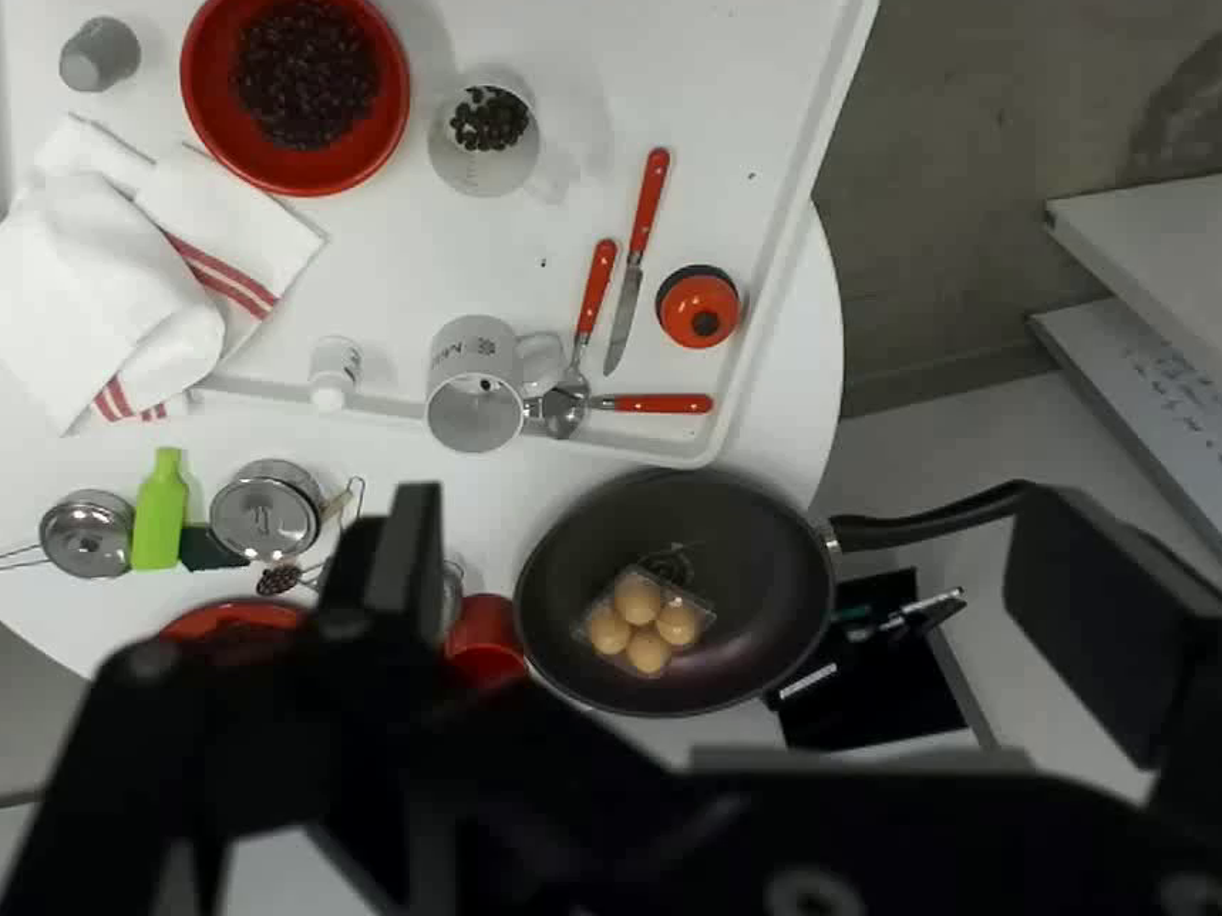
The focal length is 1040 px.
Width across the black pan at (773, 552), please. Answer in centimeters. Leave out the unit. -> 31.1
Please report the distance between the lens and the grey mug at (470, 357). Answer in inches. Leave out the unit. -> 33.5
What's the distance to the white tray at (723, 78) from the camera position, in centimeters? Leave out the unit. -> 79.8
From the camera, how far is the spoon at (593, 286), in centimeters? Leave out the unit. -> 87.9
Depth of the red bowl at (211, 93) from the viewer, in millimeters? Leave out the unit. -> 762
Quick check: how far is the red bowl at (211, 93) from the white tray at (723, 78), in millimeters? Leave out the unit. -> 383
